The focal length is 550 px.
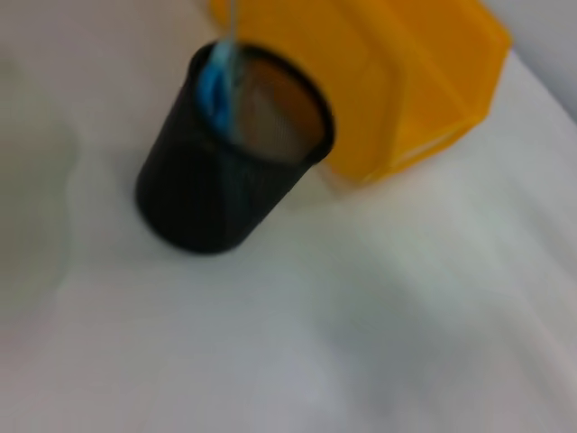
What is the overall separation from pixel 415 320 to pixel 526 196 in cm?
22.8

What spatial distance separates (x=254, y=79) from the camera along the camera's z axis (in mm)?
310

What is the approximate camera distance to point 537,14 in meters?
0.687

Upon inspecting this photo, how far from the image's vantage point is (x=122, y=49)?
0.390 metres

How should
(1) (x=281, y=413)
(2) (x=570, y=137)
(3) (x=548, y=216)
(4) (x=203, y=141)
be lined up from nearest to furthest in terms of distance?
(4) (x=203, y=141) < (1) (x=281, y=413) < (3) (x=548, y=216) < (2) (x=570, y=137)

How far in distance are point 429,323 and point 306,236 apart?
0.360 ft

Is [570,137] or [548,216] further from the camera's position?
[570,137]

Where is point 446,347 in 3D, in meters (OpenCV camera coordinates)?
(0.117, 0.092, 0.394)

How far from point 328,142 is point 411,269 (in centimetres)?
16.9

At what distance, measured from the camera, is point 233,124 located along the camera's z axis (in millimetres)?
301

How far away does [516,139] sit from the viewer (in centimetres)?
59.0

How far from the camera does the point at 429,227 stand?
452 millimetres

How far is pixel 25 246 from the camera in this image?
11.39 inches

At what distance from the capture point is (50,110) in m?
0.338

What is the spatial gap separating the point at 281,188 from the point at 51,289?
129 millimetres

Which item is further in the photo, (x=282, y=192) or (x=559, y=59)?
(x=559, y=59)

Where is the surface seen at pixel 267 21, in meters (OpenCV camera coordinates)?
(-0.011, -0.147, 0.411)

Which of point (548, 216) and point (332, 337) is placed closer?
point (332, 337)

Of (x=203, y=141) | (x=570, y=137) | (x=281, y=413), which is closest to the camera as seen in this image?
(x=203, y=141)

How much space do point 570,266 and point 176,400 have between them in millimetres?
400

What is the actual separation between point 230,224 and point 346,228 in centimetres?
12.2

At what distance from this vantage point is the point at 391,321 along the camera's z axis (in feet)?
1.254

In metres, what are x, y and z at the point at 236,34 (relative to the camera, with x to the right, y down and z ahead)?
(-0.037, -0.147, 0.441)
